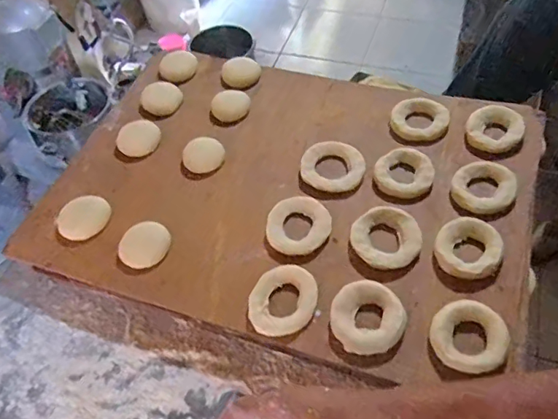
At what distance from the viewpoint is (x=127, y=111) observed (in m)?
0.771

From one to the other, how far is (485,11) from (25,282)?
1.118 metres

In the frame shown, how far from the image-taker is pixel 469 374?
0.467 metres

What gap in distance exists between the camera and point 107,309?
2.041 ft

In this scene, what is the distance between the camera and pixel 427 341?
49.7 centimetres

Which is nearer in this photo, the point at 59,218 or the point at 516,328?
the point at 516,328

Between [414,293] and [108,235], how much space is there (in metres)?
0.386

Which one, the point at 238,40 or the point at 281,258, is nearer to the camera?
the point at 281,258

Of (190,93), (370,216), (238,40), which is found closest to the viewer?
(370,216)

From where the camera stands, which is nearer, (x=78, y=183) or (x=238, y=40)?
(x=78, y=183)

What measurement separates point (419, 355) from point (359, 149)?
0.288 meters

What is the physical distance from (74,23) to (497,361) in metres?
2.112

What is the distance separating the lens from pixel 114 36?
2.130 meters

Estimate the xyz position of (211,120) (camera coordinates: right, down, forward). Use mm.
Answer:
(-98, -129, 737)

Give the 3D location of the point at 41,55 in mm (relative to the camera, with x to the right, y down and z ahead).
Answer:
(-749, -485, 1619)

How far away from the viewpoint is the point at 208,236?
641 mm

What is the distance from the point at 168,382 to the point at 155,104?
1.353 ft

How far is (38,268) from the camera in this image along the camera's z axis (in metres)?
0.632

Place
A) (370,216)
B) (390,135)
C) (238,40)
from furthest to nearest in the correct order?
(238,40), (390,135), (370,216)

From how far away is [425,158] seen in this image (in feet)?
2.065

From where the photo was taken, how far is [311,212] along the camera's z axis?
1.979 feet

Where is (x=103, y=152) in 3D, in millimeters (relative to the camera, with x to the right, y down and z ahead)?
(-246, -80, 715)

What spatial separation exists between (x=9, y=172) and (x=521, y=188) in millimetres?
1847
